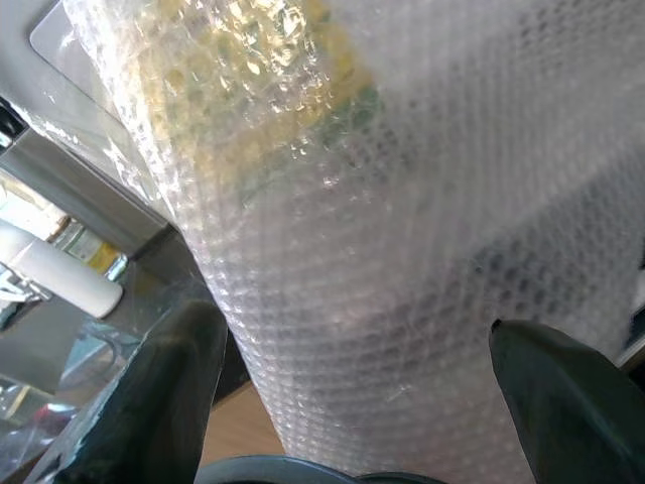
which one closer to camera, pixel <609, 162> or pixel <153, 139>?
Answer:
That would be pixel <153, 139>.
How far off is pixel <606, 220> from the bubble wrap located at <382, 231>, in cm? No need to be exact.
Answer:
Estimated: 11 centimetres.
Pixel <606, 220> or pixel <403, 189>, which one's closer?
Answer:
Pixel <403, 189> is nearer.
